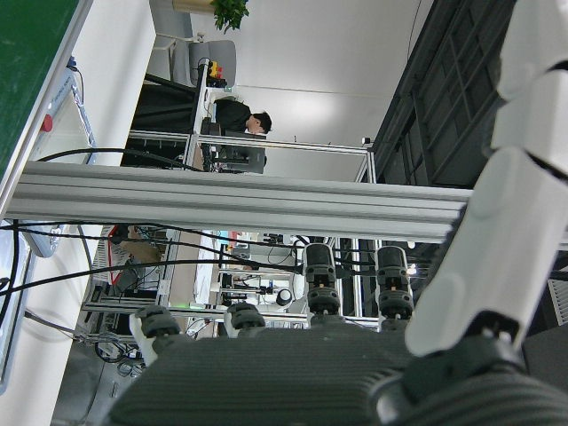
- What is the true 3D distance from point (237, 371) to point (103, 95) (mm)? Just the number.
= 1119
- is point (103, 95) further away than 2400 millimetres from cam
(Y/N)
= N
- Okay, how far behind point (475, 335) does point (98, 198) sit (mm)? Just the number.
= 341
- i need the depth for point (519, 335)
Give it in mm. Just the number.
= 102
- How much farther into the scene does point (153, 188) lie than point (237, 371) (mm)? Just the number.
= 345
